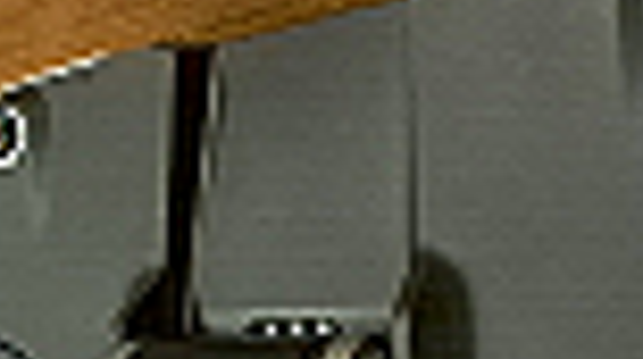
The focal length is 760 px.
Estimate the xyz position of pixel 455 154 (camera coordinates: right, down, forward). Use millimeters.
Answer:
(82, -15, 474)

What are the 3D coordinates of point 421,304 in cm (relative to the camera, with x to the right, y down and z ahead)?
(6.0, 7.6, 45.2)

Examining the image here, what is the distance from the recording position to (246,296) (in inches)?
21.81

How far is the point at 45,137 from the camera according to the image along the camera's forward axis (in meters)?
0.644

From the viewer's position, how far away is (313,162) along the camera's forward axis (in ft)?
1.859

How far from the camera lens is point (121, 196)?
59.2 centimetres

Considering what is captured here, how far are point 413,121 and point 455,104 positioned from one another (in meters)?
0.028

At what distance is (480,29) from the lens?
1.606 feet

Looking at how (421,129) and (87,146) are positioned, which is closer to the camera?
(421,129)

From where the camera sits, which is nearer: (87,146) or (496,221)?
(496,221)

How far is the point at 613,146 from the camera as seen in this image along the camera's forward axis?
1.447 feet

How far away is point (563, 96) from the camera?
45.9 cm

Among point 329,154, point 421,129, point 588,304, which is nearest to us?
point 588,304

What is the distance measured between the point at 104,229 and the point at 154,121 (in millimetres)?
94

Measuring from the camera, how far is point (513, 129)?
1.525ft

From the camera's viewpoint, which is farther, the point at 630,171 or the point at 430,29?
the point at 430,29

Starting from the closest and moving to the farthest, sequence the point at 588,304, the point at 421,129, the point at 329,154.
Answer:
the point at 588,304 < the point at 421,129 < the point at 329,154

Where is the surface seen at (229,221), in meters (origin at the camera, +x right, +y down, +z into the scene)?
(-0.071, 0.033, 0.582)

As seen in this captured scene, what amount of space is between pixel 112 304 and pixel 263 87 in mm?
208

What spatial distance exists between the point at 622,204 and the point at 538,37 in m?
0.114

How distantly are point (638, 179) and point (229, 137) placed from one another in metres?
0.309

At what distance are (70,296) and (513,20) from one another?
38.6 centimetres

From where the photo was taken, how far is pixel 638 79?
443 millimetres
